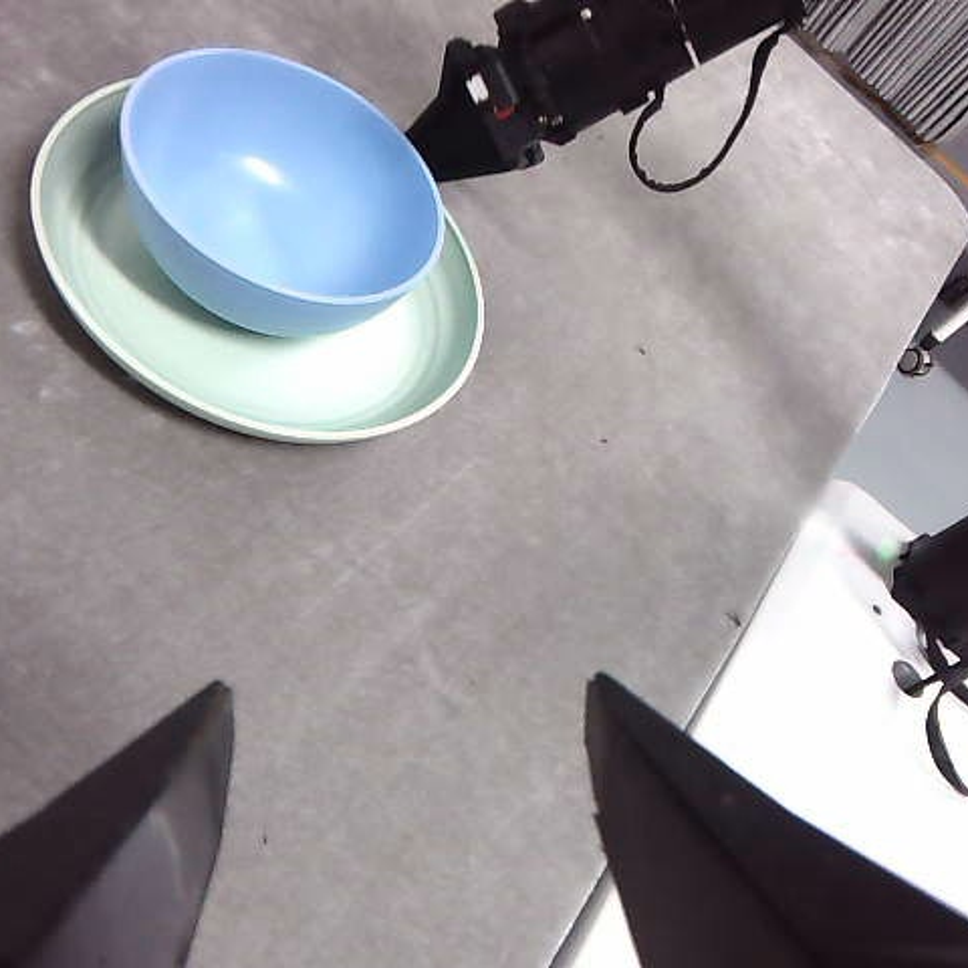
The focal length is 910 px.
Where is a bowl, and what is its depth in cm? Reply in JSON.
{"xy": [283, 200], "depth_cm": 44.0}
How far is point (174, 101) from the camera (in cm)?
39.6
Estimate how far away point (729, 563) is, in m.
0.46
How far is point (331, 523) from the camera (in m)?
0.37
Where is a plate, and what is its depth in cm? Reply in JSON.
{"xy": [364, 382], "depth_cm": 41.4}
